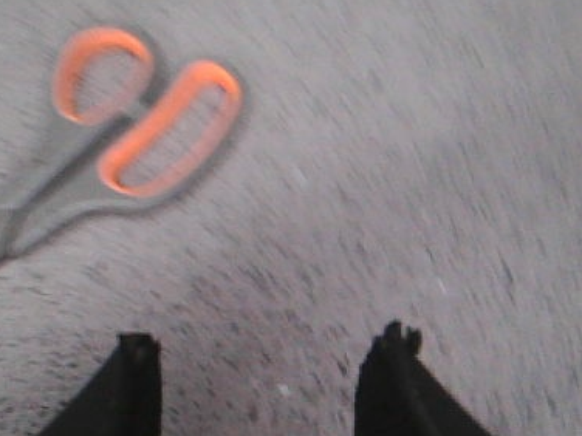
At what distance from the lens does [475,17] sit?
32.2 cm

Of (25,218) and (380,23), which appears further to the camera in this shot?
(380,23)

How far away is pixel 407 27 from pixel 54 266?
0.171m

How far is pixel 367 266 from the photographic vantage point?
275mm

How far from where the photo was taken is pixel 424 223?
0.284 m

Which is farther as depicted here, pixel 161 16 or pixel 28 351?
pixel 161 16

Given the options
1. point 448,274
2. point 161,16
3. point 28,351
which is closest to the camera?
point 28,351

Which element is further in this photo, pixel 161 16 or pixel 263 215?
pixel 161 16

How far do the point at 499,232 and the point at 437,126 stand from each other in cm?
4.8

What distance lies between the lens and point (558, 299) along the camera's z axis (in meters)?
0.277

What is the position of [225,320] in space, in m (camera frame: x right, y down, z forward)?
(-0.023, 0.035, 0.263)

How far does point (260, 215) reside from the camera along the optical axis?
27.8 cm

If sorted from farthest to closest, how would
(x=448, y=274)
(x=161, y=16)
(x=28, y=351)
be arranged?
(x=161, y=16)
(x=448, y=274)
(x=28, y=351)

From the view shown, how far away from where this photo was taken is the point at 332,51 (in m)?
0.309

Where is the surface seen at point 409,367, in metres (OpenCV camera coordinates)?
(0.016, 0.020, 0.105)

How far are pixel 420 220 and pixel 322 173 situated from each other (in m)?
0.040

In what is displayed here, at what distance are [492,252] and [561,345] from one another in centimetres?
3.8

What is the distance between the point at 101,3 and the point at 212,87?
61 mm

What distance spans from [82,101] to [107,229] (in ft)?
0.179

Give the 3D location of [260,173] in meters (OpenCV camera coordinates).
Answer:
(-0.011, -0.017, 0.285)

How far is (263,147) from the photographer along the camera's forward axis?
28.9cm

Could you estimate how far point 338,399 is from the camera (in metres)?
0.257

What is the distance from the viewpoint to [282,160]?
288mm
